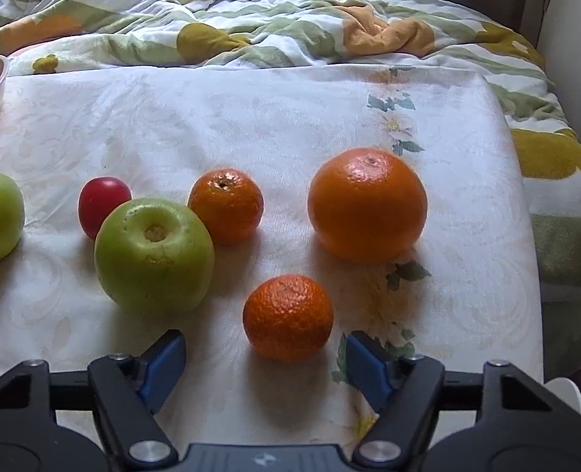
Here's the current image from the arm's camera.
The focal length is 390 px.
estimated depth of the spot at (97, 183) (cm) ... 18.3
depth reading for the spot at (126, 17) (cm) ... 75.3
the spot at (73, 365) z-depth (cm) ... 14.9
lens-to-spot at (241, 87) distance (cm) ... 28.1
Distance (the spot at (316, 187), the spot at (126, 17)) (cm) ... 84.6
